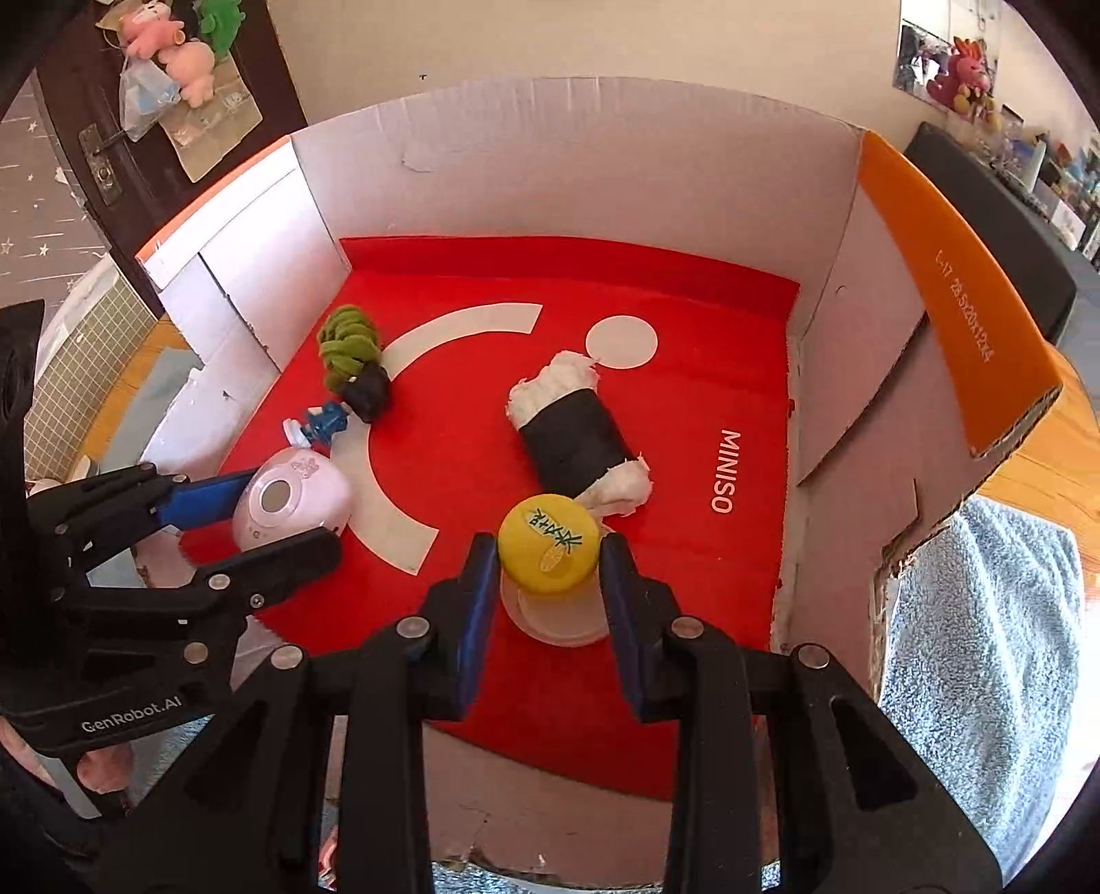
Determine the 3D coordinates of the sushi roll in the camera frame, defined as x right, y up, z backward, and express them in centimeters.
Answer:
[1.0, -0.4, -13.9]
